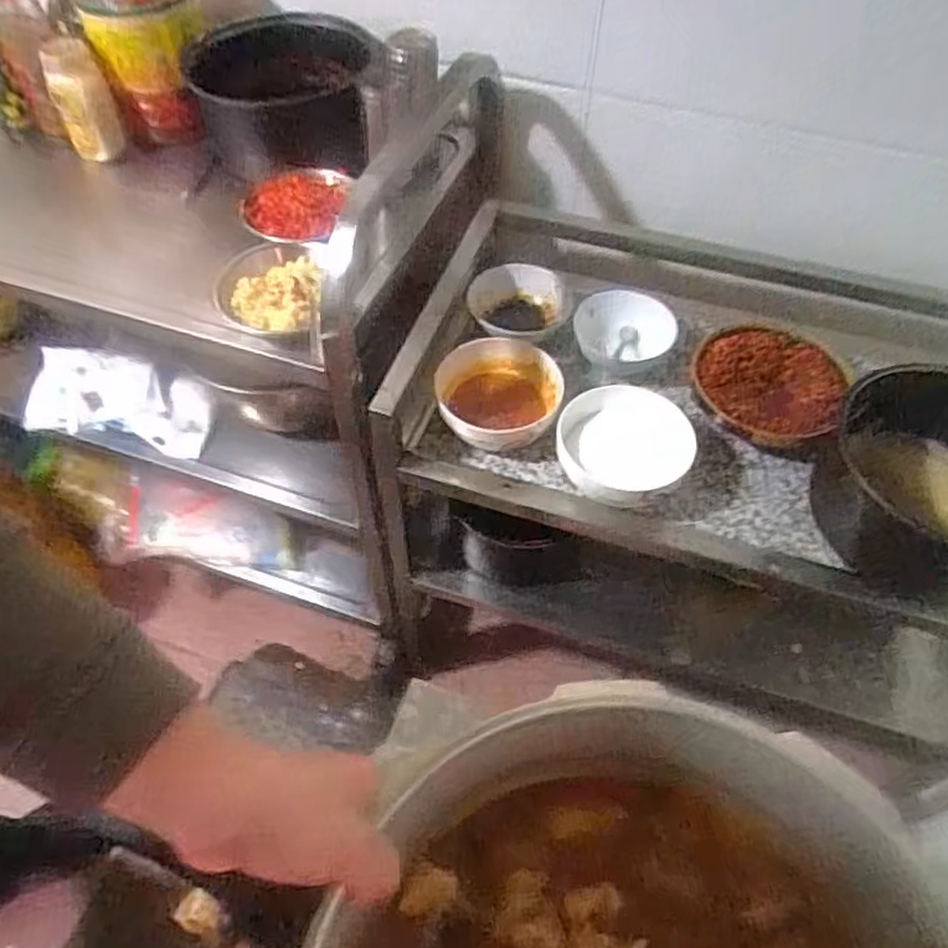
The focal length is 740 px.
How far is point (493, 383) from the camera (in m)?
0.848
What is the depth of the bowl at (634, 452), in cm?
84.7
